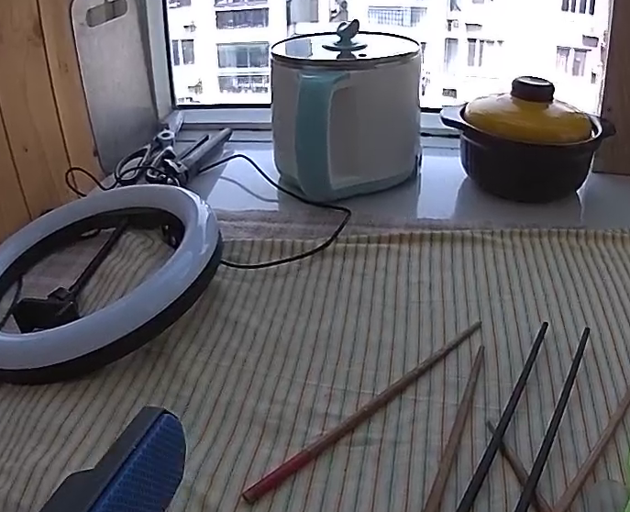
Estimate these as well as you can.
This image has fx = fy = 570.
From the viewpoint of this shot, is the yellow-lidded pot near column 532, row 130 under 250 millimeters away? no
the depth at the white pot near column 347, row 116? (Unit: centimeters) about 54.1 centimeters
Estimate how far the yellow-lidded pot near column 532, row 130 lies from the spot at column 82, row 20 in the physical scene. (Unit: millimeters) about 535 millimeters
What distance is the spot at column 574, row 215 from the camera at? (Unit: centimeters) about 55.6 centimeters
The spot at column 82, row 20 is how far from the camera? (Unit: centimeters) about 60.1 centimeters
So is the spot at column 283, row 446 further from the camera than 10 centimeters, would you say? yes
